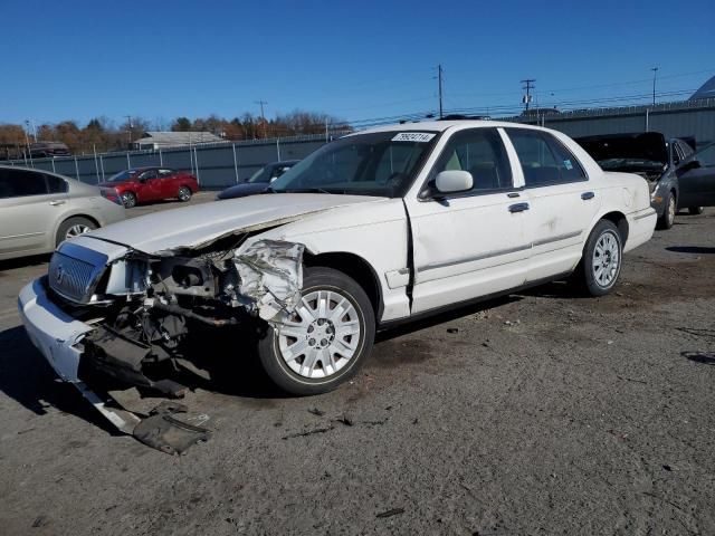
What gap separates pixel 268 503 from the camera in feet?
8.75

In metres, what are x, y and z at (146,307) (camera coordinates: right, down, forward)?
(-1.18, 0.22, 3.38)

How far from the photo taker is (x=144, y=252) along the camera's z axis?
11.1 ft

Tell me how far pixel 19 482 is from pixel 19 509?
10.7 inches

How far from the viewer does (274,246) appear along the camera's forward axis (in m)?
3.45

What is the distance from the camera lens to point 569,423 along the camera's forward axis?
327 cm

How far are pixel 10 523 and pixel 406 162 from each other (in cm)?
322

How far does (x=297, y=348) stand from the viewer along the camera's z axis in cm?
364

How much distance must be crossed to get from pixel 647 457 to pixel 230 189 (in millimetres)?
11115

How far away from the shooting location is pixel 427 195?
4.20 meters

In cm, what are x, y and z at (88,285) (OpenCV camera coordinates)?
(-154, 10, 345)

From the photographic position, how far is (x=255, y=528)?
2488 millimetres

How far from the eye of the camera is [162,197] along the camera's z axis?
24.4 metres

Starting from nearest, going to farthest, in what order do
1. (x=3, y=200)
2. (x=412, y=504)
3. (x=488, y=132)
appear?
1. (x=412, y=504)
2. (x=488, y=132)
3. (x=3, y=200)

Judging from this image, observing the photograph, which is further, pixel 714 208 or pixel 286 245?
pixel 714 208

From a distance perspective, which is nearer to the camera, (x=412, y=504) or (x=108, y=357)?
(x=412, y=504)

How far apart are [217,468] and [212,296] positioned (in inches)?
36.4

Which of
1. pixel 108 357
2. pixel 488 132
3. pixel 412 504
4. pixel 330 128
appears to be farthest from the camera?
pixel 330 128

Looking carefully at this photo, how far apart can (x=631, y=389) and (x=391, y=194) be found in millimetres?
1970

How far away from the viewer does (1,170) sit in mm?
8625

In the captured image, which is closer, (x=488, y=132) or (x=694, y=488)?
(x=694, y=488)

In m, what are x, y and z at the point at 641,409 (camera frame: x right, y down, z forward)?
(1.61, 0.80, 3.42)

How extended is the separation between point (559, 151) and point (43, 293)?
14.5 ft
